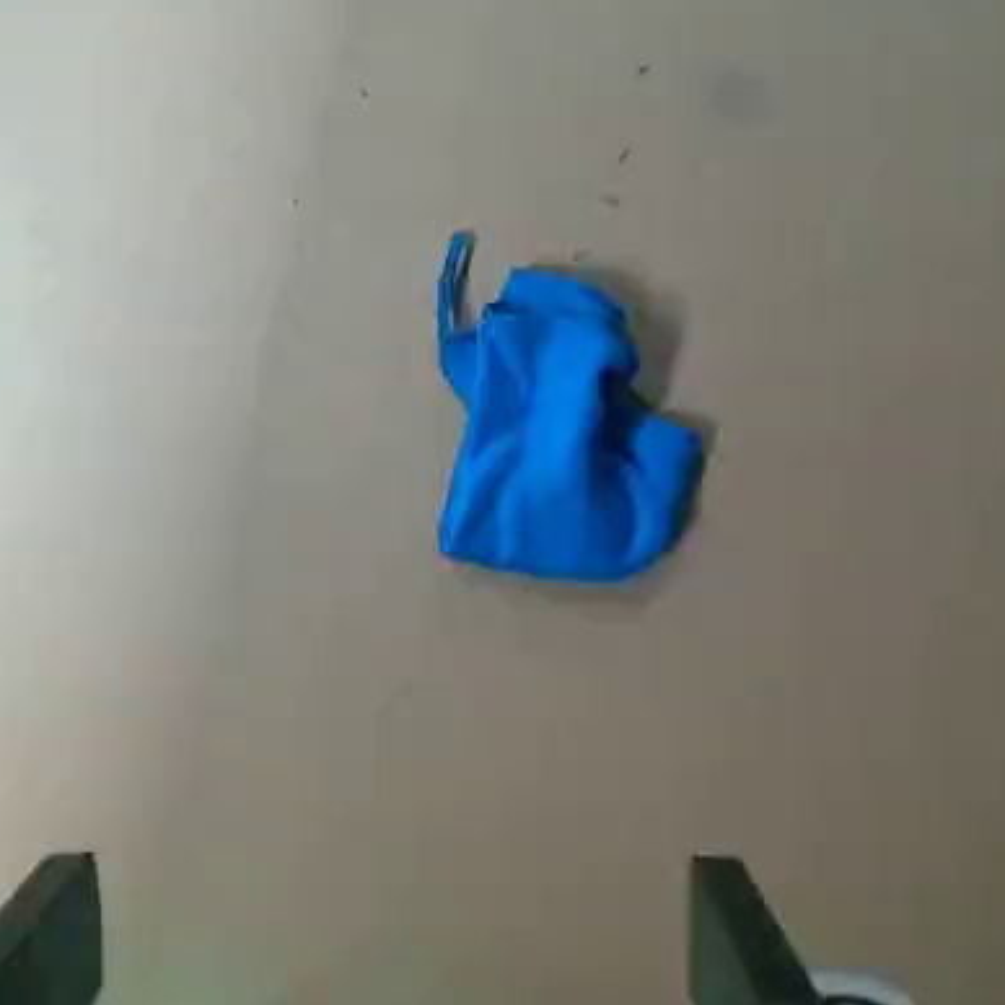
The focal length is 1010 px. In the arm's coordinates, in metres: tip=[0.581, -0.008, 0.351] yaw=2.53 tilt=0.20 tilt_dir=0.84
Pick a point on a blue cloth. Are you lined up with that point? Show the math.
Blue cloth: at (571, 483)
Going straight down, the gripper lands at: (457, 406)
Offset right in the picture: about 0.053 m
Offset up in the picture: about -0.030 m
Picture right, in the arm's axes = (cos(yaw), sin(yaw)) = (cos(2.53), sin(2.53)) = (-0.819, 0.574)
Picture up, in the arm's axes = (-sin(yaw), cos(yaw)) = (-0.574, -0.819)
Move = offset right * picture right + offset up * picture up = 0.053 * (-0.819, 0.574) + (-0.030) * (-0.574, -0.819) = (-0.026, 0.055) m
New position = tip + move = (0.581, -0.008) + (-0.026, 0.055) = (0.555, 0.047) m
Length of the move = sqrt((-0.026)^2 + 0.055^2) = 0.061 m
Lined up (within 0.02 m)? 0.061 >= 0.02, so no
